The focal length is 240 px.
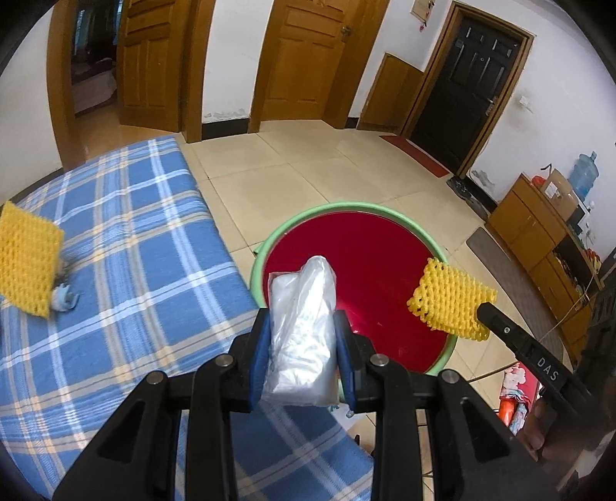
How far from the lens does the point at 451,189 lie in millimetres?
1833

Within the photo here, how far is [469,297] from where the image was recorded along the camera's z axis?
0.170 m

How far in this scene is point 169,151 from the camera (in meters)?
0.270

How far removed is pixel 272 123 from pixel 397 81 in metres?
1.375

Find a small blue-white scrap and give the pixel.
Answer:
(66, 299)

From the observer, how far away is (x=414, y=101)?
6.797 ft

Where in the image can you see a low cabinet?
(539, 231)

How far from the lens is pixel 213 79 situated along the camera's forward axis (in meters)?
1.057

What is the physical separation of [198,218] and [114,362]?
15.1 cm

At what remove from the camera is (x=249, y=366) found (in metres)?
0.073

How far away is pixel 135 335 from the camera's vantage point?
13.2cm

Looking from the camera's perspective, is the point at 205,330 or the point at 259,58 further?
the point at 259,58

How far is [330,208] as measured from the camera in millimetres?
303

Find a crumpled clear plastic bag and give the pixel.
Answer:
(302,339)

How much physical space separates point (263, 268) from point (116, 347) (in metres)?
0.157

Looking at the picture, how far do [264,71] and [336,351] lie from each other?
1689 mm

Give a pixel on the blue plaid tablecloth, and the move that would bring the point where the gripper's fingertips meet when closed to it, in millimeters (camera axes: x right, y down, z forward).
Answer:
[135,270], offset (-143, -22, 32)

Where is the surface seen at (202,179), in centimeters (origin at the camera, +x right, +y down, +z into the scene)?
(-53.9, -39.7, 111.4)

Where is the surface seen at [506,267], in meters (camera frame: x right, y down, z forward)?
(1.532, 0.095, 1.316)

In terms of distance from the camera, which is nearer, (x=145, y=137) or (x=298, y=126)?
(x=145, y=137)

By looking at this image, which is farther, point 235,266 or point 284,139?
point 284,139
